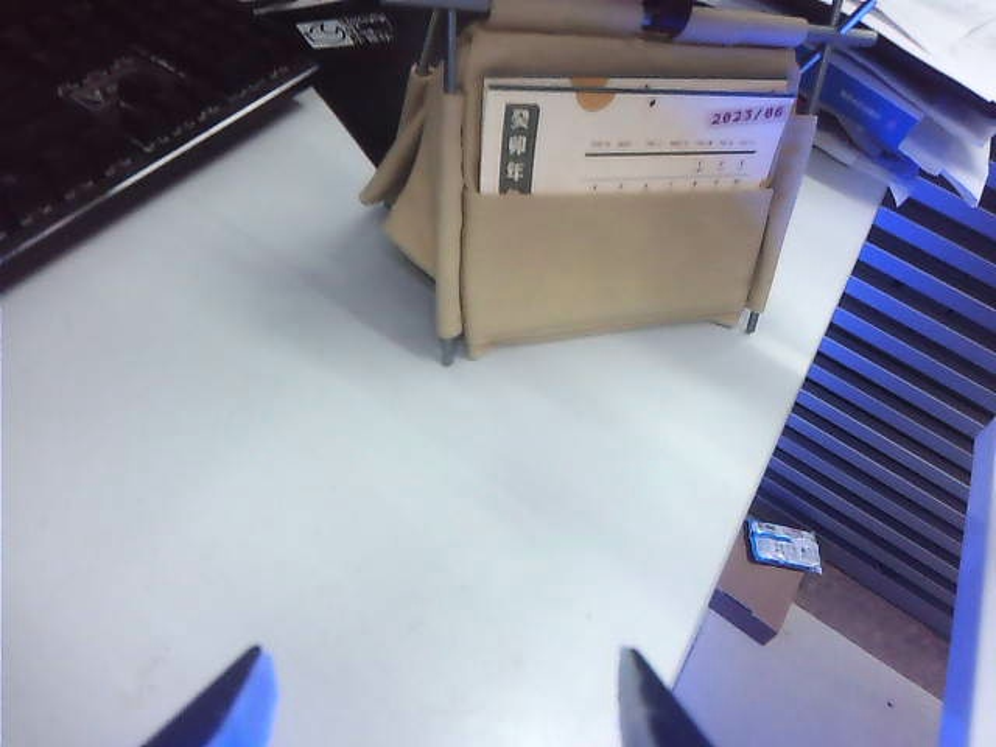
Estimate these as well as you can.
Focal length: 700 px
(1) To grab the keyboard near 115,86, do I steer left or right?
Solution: Easy: left.
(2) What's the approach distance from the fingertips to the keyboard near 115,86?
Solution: Approximately 12.7 in.
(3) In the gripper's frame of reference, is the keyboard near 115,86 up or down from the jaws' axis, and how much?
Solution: The gripper should go 1.3 in up.
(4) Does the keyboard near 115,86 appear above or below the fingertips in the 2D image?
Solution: The keyboard near 115,86 appears above the fingertips in the 2D image.
